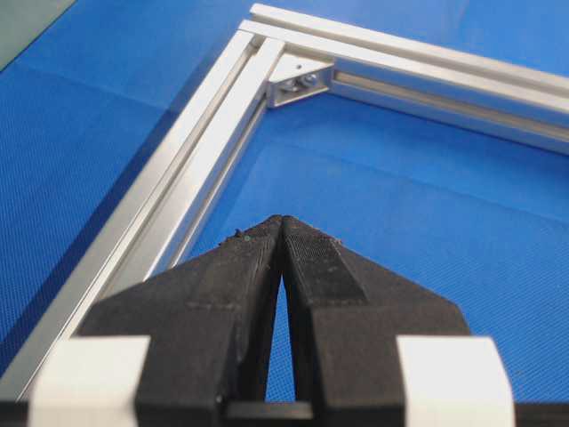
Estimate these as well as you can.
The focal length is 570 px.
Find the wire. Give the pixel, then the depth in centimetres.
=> no wire in view
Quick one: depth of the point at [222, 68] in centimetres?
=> approximately 30.0 cm
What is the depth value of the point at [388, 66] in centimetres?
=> approximately 30.4 cm
